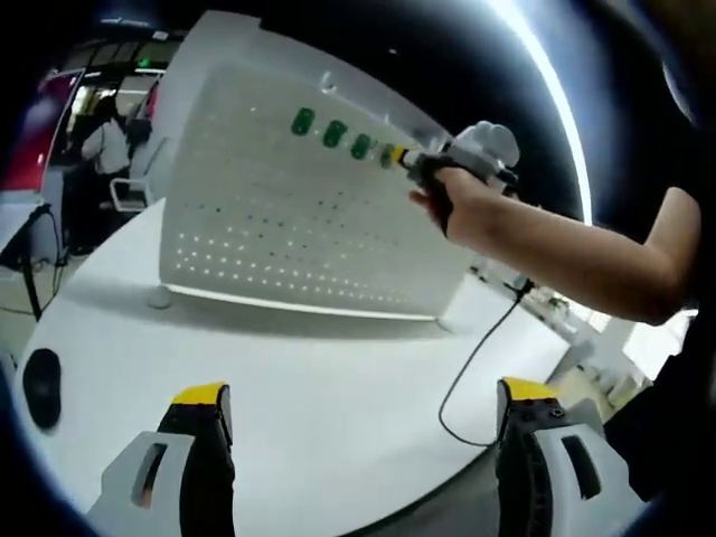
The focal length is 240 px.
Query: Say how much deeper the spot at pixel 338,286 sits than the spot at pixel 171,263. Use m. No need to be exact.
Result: That's about 0.17m.
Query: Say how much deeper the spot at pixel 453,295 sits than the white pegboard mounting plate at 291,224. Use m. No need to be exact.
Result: That's about 0.31m.
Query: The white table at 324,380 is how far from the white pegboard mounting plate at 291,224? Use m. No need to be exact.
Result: Approximately 0.24m.
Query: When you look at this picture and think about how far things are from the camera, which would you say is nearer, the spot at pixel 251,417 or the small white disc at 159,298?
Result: It looks like the spot at pixel 251,417 is nearer.
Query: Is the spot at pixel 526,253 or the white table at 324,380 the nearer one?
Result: The nearer one is the spot at pixel 526,253.
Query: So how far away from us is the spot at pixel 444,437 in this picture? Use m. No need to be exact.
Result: That's 0.27m.
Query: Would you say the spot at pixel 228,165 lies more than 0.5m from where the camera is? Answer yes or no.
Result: No.
